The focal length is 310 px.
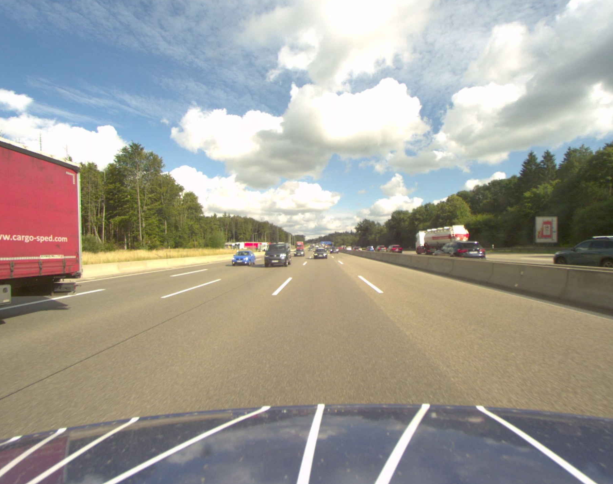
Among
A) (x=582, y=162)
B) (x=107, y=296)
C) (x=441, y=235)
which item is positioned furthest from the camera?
(x=582, y=162)

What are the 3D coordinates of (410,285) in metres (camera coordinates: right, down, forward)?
(4.17, 1.74, 12.08)

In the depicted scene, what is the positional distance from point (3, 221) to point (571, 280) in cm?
1298

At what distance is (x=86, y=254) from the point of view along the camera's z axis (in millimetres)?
8900

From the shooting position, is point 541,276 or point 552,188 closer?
point 541,276

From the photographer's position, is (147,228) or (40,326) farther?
(147,228)

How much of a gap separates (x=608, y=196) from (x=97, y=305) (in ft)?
211

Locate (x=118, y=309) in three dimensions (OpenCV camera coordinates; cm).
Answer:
(-559, 201, 953)

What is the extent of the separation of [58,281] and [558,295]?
42.7ft

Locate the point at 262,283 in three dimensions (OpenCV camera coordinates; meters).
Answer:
(-2.01, 2.00, 14.86)

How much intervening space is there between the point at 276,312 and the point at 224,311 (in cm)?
146

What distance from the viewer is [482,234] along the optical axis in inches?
2561

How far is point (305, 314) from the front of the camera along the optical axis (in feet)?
25.2

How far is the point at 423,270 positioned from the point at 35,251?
16.9 metres

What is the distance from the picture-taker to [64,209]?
8.13m

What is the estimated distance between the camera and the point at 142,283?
16631 millimetres

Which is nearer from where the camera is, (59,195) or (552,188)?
(59,195)

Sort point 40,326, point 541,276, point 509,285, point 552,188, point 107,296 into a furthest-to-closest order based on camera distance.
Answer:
1. point 552,188
2. point 107,296
3. point 509,285
4. point 541,276
5. point 40,326

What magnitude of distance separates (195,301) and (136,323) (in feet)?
9.70

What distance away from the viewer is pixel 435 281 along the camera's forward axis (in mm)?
13071

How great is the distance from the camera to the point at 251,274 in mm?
20026

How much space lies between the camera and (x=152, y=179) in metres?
81.4

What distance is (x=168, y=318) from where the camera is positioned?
7.85m
